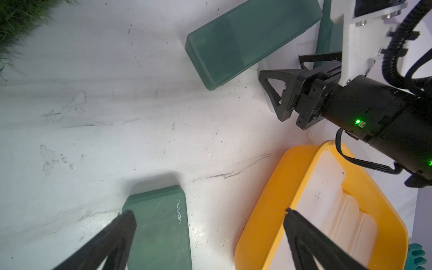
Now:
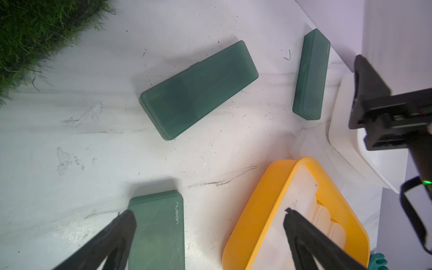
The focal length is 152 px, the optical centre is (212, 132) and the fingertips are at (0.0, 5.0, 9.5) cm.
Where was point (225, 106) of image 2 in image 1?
[230, 86]
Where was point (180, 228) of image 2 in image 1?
[184, 228]
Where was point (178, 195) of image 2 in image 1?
[179, 191]
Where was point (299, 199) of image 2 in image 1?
[323, 190]
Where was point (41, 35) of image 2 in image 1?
[0, 14]
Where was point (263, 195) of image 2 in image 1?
[280, 187]
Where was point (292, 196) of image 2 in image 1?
[314, 187]
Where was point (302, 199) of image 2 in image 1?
[326, 189]
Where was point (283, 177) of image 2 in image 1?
[303, 165]
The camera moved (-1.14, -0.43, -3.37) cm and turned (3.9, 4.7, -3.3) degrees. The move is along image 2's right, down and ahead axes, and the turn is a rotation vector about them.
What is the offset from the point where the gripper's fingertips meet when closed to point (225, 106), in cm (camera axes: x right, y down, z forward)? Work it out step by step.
Match in image 1: (230, 86)
Lens distortion: small
With the camera's turn undone = (230, 86) rotated by (-3.9, -4.7, 3.3) degrees = (220, 98)
Disparity in y = 98 - 106 = -8 px, too small to triangulate
Depth ≈ 27.1 cm
Right of the camera ≈ 2.2 cm
Down from the camera ≈ -4.4 cm
From the fingertips = (right, down, depth) - fingertips = (2.2, -4.4, 27.1) - (0.0, 5.0, 9.5) = (2.2, -9.4, 17.6) cm
Is that point where the fingertips would close? no
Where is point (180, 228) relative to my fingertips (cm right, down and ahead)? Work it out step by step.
Match in image 1: (184, 228)
Lens distortion: small
With the camera's turn undone = (184, 228) rotated by (-3.9, -4.7, 3.3) degrees = (163, 243)
Disparity in x = 163 - 180 = -17 px
Pixels from centre = 163 - 212 = -49 px
Depth = (focal length · move right - pixels from centre · move ahead) / disparity = (152 · (-1.14) - (-49) · (-3.37)) / (-17) = (-173.28 - 165.13) / (-17) = -338.41 / (-17) = 19.9 cm
Right of the camera ≈ -4.3 cm
Down from the camera ≈ 11.8 cm
From the fingertips = (right, down, depth) - fingertips = (-4.3, 11.8, 19.9) - (0.0, 5.0, 9.5) = (-4.3, 6.8, 10.4) cm
Is that point where the fingertips would close? no
